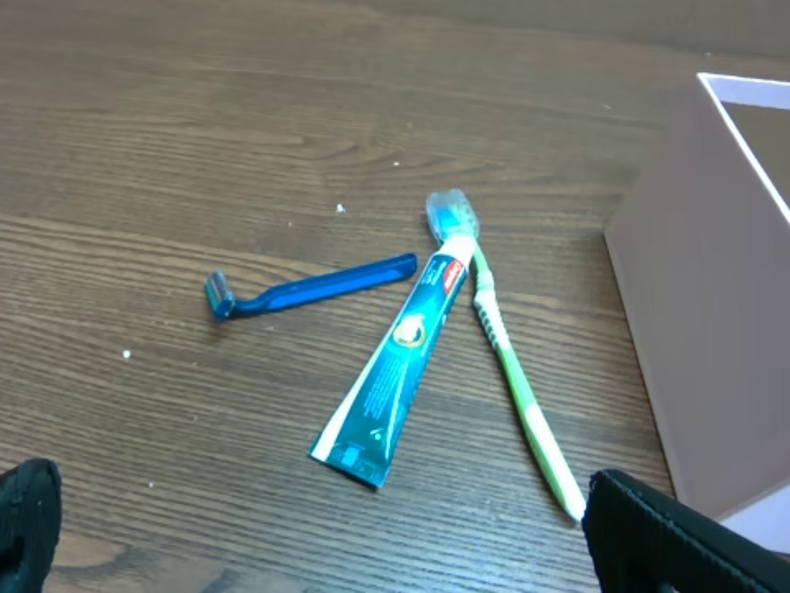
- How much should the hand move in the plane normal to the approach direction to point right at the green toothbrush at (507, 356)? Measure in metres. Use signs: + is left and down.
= [-0.088, 0.068]
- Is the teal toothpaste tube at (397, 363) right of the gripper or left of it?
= right
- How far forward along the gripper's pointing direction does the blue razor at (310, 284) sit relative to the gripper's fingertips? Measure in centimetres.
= 18.6
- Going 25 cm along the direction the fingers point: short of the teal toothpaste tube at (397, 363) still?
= no
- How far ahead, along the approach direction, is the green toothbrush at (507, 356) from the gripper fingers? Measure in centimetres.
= 15.2
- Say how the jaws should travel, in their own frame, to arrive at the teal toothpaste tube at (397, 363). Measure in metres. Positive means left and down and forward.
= [-0.032, 0.061, 0.134]
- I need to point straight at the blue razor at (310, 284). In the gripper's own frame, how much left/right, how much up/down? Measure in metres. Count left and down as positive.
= [0.009, 0.045]
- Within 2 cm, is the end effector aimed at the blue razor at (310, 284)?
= no
